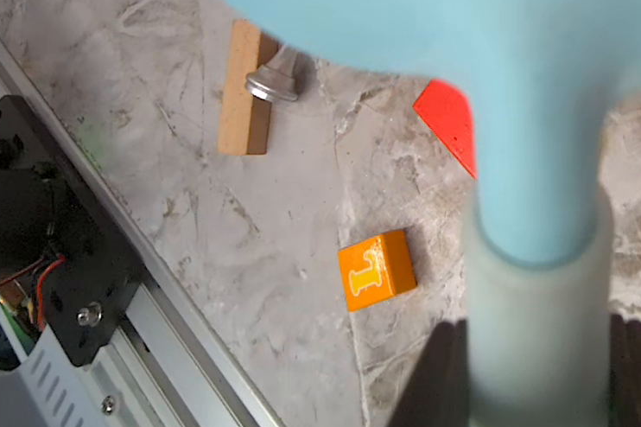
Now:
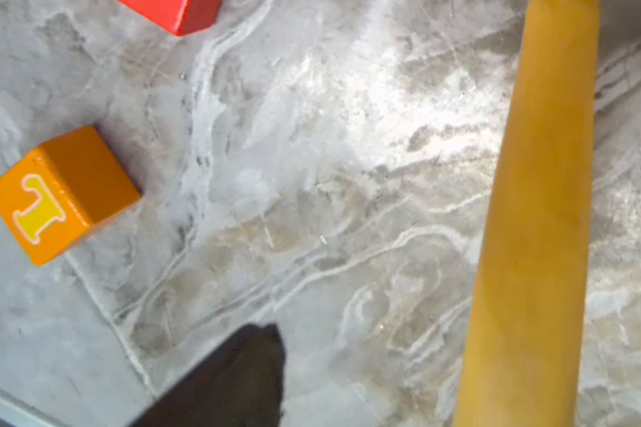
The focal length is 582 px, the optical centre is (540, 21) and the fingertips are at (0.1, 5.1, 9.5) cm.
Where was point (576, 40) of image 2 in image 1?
out of view
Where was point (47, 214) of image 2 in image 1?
[370, 279]
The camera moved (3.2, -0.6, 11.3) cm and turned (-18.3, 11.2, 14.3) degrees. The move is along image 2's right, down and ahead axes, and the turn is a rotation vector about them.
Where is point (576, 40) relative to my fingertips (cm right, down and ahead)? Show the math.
Match in image 1: out of view, so can't triangulate
Depth ≈ 12.8 cm
Right of the camera = (x − centre x) × depth ÷ focal length = (576 − 540) × 12.8 ÷ 582 = 0.8 cm
Down from the camera = (y − centre y) × depth ÷ focal length = (40 − 21) × 12.8 ÷ 582 = 0.4 cm
From the fingertips = (right, down, depth) − fingertips = (0.8, 0.4, 12.8) − (0.1, 5.1, 9.5) = (0.7, -4.7, 3.3) cm
Between the fingers? no
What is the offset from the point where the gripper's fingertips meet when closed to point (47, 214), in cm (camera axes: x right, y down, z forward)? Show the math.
Match in image 1: (370, 279)
Lens distortion: small
Without the rotation = (370, 279) rotated by (18.3, -11.2, -14.3) degrees = (308, 135)
Disparity in x = 308 − 47 = 261 px
Pixels from centre = 308 − 540 = -232 px
Depth = (focal length × move right − pixels from centre × move ahead) ÷ disparity = (582 × 3.2 − (-232) × 11.3) ÷ 261 = (1862.4 − (-2621.6)) ÷ 261 = 4484 ÷ 261 = 17.2 cm
Right of the camera ≈ -14.6 cm
Down from the camera ≈ 5.4 cm
From the fingertips = (right, down, depth) − fingertips = (-14.6, 5.4, 17.2) − (0.1, 5.1, 9.5) = (-14.7, 0.3, 7.7) cm
Between the fingers? no
